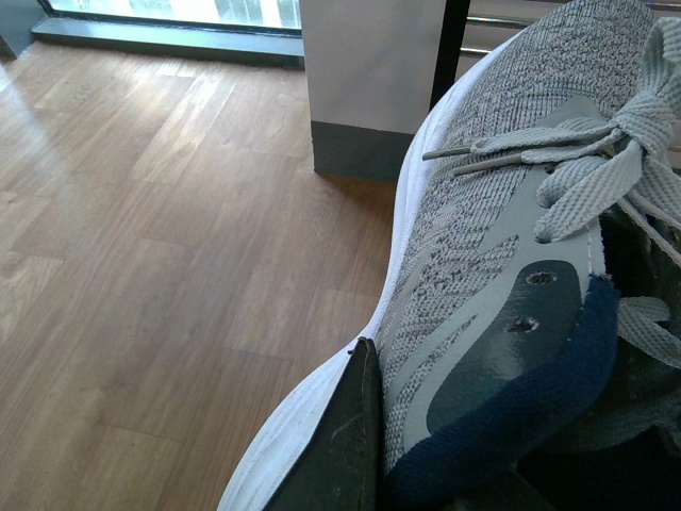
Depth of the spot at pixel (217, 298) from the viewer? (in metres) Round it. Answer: 0.73
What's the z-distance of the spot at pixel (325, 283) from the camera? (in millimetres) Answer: 737
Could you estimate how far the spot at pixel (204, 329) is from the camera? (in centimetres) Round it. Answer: 70
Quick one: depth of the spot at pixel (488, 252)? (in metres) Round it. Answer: 0.09
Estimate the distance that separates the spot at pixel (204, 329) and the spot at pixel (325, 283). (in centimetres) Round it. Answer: 21
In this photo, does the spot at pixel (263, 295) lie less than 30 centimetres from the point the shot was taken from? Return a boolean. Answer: false
